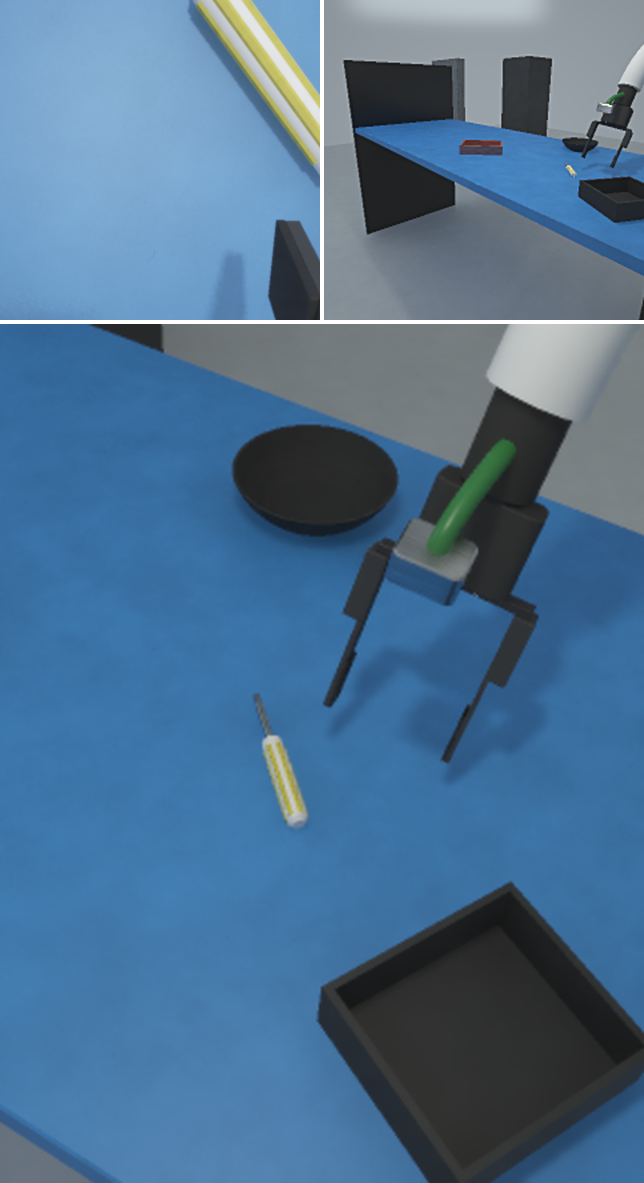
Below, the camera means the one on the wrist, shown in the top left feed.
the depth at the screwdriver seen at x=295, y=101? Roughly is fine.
184 millimetres.

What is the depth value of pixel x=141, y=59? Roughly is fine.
193 millimetres.

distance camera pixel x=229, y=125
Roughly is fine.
197 millimetres.

